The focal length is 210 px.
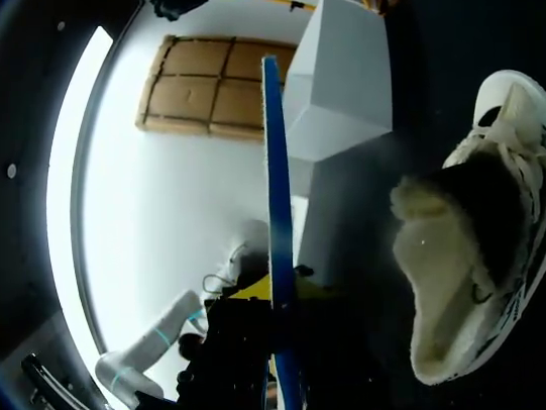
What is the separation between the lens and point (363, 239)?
33.3 centimetres

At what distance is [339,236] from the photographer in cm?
42.7

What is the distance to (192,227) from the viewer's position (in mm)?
1436

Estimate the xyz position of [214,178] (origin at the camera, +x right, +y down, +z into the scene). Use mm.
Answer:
(-404, -183, 1431)

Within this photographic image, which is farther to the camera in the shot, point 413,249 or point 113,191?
point 113,191

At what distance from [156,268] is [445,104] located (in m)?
1.758

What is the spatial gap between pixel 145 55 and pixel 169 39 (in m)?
0.298

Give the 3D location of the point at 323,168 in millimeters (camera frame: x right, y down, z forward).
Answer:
(142, -104, 586)

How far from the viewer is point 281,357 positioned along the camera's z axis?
0.075 metres

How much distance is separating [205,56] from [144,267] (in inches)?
65.17

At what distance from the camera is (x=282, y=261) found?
0.268 feet

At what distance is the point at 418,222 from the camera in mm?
105

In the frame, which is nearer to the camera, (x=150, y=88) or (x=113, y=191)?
(x=150, y=88)

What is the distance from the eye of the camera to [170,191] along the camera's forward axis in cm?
140.1

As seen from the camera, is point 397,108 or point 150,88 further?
point 150,88

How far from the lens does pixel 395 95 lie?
0.272 metres

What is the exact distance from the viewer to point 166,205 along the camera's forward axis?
140.3cm

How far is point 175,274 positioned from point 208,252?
0.329 meters

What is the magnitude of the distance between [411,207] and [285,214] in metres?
0.068

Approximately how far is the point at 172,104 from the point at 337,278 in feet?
4.854

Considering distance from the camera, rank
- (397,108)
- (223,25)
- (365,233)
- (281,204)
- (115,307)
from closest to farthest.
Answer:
(281,204) → (397,108) → (365,233) → (223,25) → (115,307)

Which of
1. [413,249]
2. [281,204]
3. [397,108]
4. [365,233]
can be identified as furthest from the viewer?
[365,233]

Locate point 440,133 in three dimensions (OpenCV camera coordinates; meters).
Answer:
(0.193, -0.082, 0.182)
